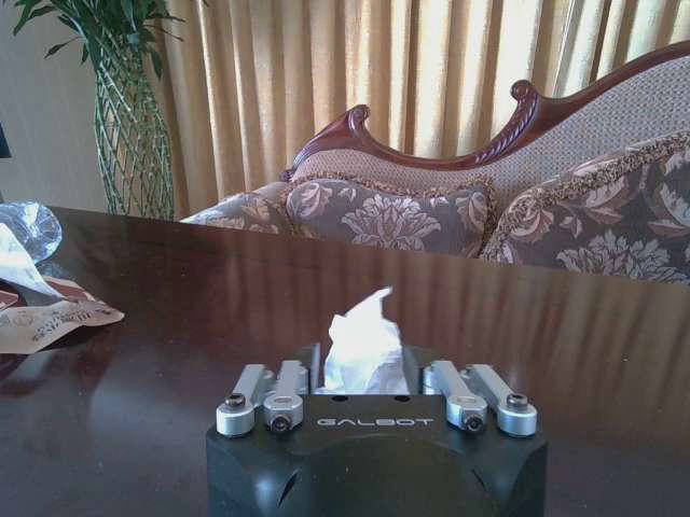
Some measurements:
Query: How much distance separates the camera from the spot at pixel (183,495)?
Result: ~176mm
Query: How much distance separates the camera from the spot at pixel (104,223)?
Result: ~539mm
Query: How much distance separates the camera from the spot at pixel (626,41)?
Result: ~1657mm
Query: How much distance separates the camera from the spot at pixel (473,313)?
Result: ~301mm
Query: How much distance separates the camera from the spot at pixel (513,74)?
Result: ~1781mm
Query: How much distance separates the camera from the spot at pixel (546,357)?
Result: ~252mm
